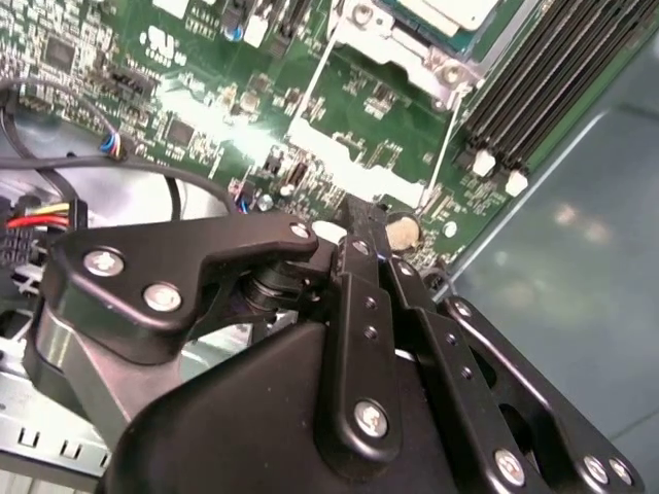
Does the silver cpu cover at (397, 42) appear closer to the camera than pixel (271, 297) in this picture?
No
How far off is pixel (568, 217) from whoever took this picture, in cm? Digits only.
17.6
what depth is pixel (233, 201) at
(Unit: cm) Digits only.
19.6
Compute the depth of pixel (349, 364) in camera coordinates. (Unit: cm) Digits only.
7.2
What's the depth of pixel (352, 83) in this frame, in cm? Digits only.
18.5
